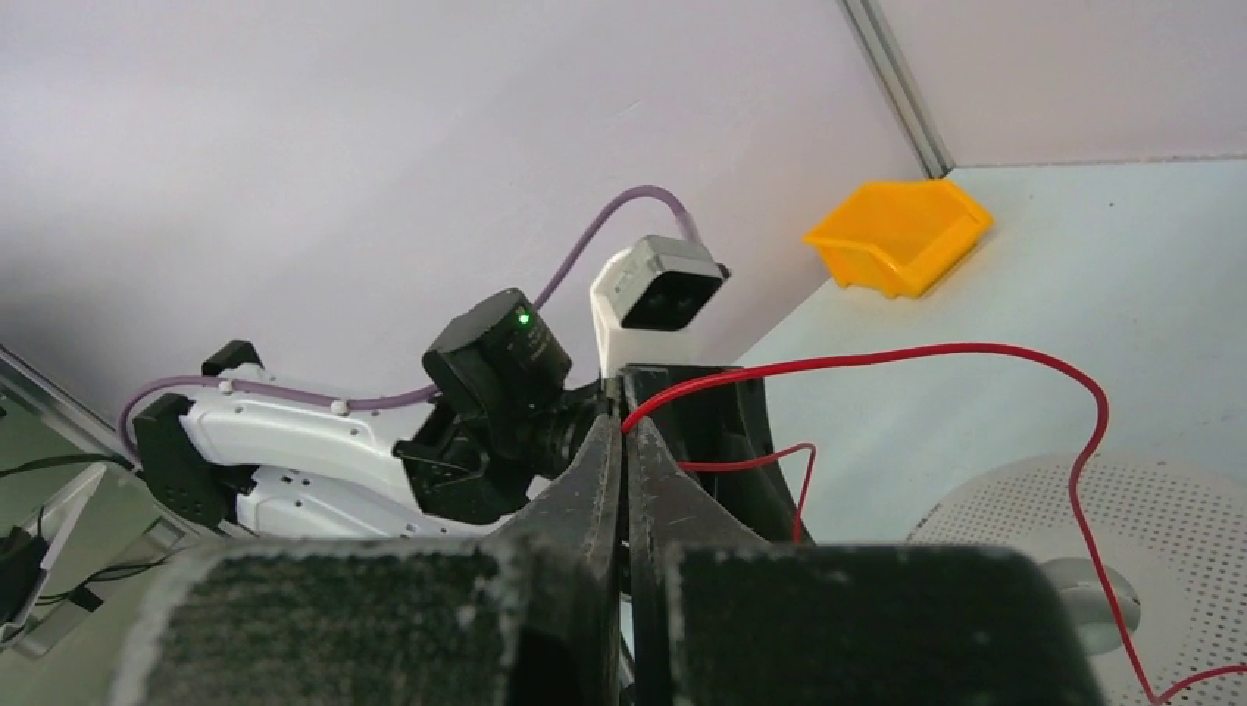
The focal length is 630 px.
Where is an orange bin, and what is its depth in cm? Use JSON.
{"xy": [897, 234], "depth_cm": 77.8}
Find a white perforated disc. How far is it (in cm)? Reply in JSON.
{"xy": [1166, 511], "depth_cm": 32.0}
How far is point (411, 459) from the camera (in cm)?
38.8
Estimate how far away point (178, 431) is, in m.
0.438
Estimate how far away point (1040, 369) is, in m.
0.522
